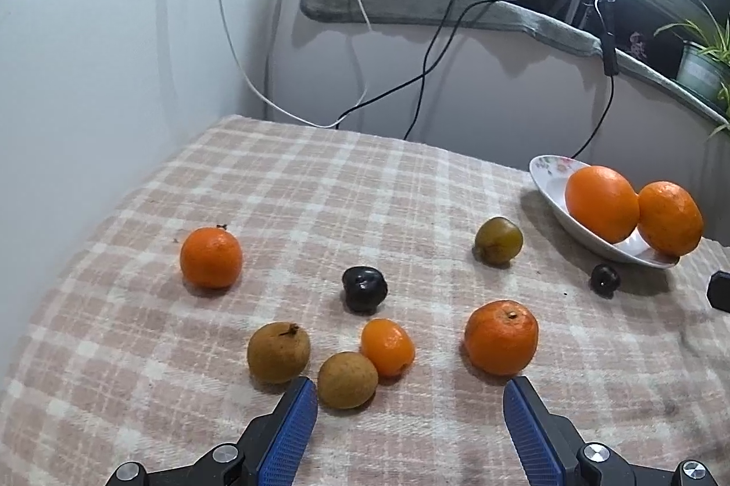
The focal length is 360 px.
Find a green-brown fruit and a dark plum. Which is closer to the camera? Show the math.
Green-brown fruit: pixel (498, 240), depth ≈ 23.7 cm
Dark plum: pixel (365, 288), depth ≈ 18.7 cm
Compare the depths: 18.7 < 23.7
Closer to the camera: dark plum
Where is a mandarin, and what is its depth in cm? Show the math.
Position in the image: (501, 337)
Endpoints: (493, 376), (508, 299)
Span in pixels = √((508 − 493)² + (376 − 299)²) = 78 px
Real span ≈ 3.9 cm
Distance from the camera = focal length × real span / span in pixels = 360 × 3.9 / 78 = 18.0 cm
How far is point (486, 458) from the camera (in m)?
0.148
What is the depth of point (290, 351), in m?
0.145
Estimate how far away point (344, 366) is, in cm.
14.6
